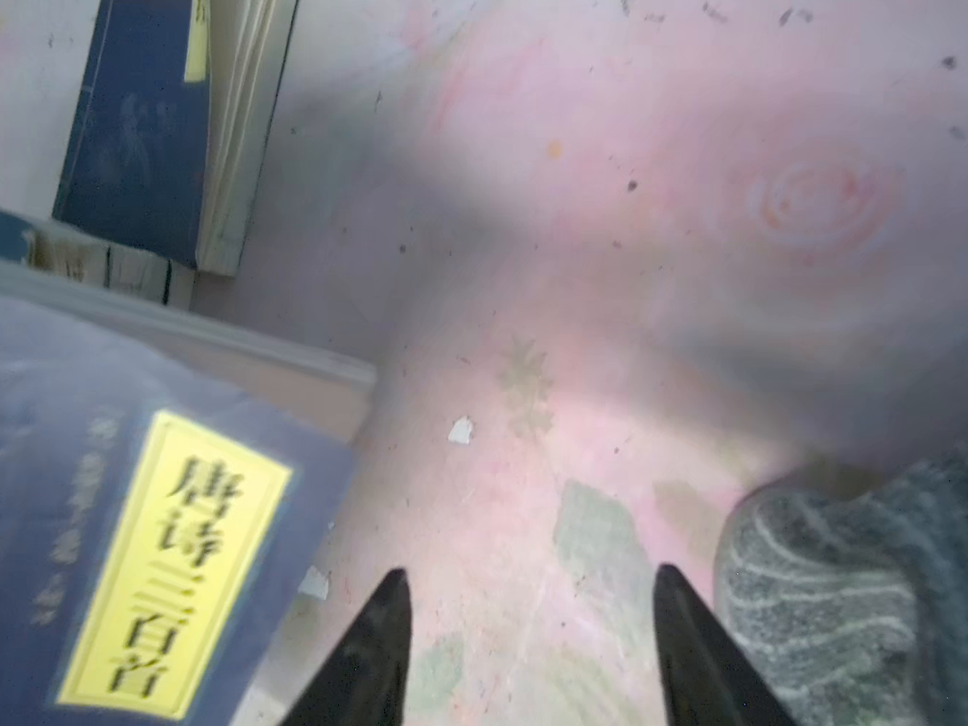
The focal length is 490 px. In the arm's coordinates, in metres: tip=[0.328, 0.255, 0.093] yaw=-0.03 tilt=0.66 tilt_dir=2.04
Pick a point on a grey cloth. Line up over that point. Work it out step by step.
Grey cloth: at (853, 602)
Where the gripper would land: (595, 482)
Error right in the image ≈ 0.074 m
Error up in the image ≈ -0.024 m
Image right, in the arm's axes = (cos(yaw), sin(yaw)) = (cos(-0.03), sin(-0.03)) = (1.000, -0.030)
Image up, in the arm's axes = (-sin(yaw), cos(yaw)) = (0.030, 1.000)
Move = error right · image right + error up · image up = 0.074 · (1.000, -0.030) + (-0.024) · (0.030, 1.000) = (0.073, -0.026) m
Goal = tip + move = (0.328, 0.255) + (0.073, -0.026) = (0.401, 0.229) m
Length of the move = √(0.073² + (-0.026)²) = 0.077 m
Already lined up (within 0.02 m)? 0.077 ≥ 0.02, so no
